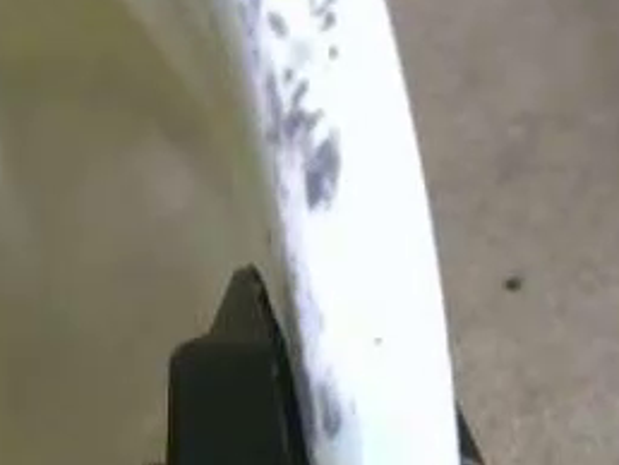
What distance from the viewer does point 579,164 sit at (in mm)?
420

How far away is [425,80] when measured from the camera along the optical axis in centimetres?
43.0

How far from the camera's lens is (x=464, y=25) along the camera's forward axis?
42.9 centimetres

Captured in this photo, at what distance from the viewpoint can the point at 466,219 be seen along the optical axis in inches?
16.72

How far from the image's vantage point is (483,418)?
1.373 ft

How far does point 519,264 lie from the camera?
1.380 ft

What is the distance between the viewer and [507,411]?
16.45 inches

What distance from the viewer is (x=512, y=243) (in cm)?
42.2
